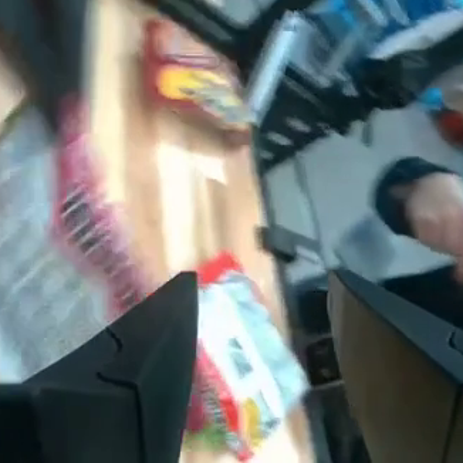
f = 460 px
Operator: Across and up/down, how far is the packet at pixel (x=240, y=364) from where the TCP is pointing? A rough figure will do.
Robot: 0 cm to the left / 16 cm down
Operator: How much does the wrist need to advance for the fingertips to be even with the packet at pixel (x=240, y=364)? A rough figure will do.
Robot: 18 cm
